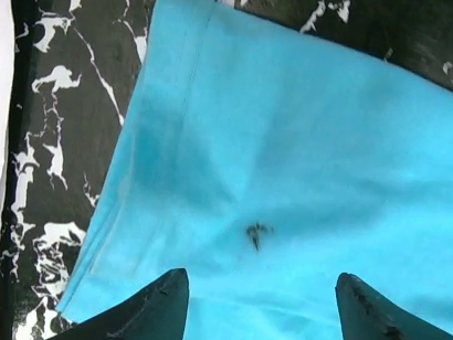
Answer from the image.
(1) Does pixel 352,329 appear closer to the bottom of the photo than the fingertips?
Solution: Yes.
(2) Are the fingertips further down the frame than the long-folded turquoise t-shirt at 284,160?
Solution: Yes.
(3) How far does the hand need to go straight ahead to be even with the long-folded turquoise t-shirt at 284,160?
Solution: 6.0 cm ahead.
